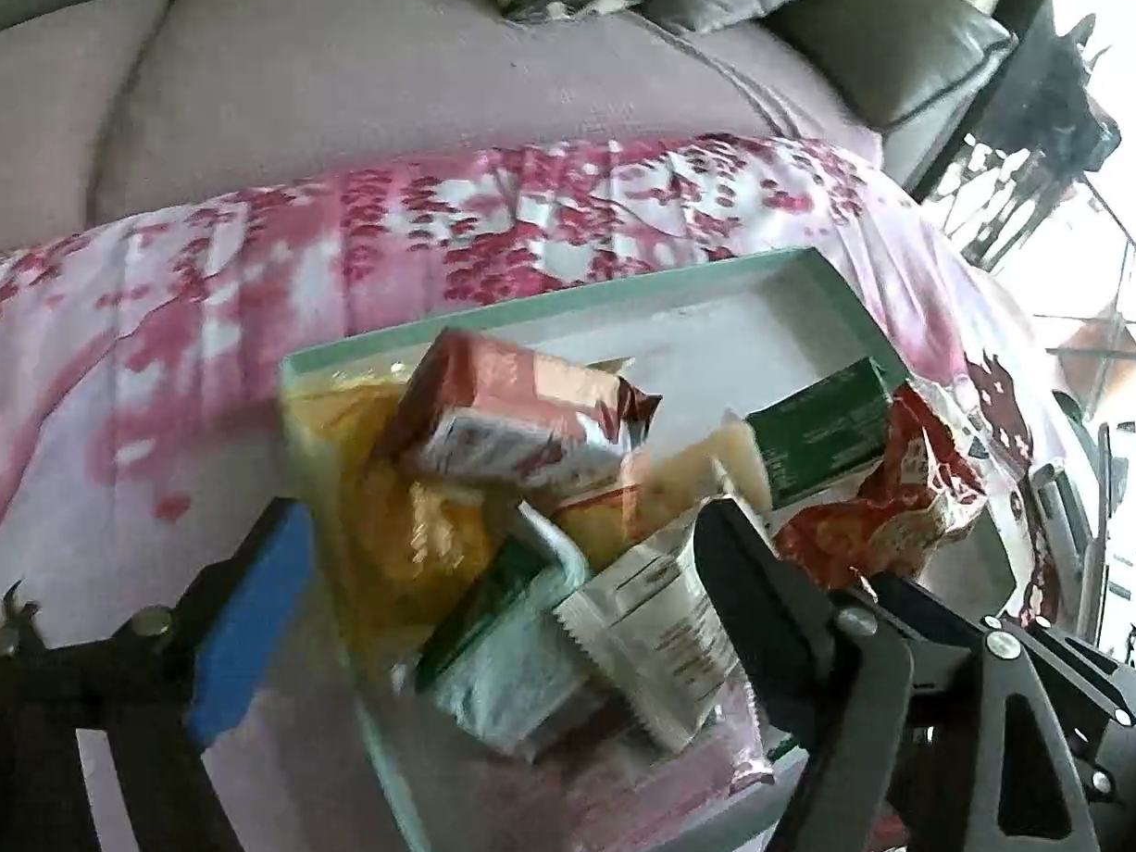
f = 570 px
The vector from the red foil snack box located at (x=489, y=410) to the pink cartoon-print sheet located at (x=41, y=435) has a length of 0.221 meters.
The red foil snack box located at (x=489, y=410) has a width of 0.041 meters.
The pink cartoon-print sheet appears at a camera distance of 0.202 meters.
